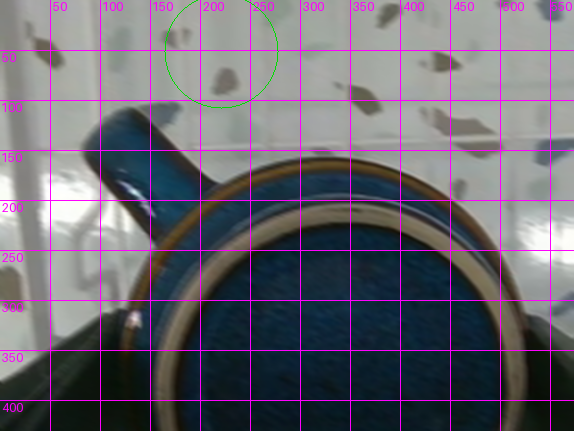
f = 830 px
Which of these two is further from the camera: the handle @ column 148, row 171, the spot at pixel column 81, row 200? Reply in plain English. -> The spot at pixel column 81, row 200 is the farther one.
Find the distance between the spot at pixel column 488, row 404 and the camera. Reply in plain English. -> The depth is 11.2 cm.
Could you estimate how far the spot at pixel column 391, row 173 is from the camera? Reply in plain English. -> It's about 12.3 cm away.
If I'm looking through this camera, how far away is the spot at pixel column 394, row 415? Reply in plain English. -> Approximately 11.2 cm.
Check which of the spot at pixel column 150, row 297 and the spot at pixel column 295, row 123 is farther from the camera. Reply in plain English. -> The more distant is the spot at pixel column 295, row 123.
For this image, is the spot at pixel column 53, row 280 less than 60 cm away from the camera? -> yep
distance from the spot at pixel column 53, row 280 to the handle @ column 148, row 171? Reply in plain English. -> Close to 21.1 cm.
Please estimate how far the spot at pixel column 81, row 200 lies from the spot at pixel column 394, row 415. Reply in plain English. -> ~24.3 cm
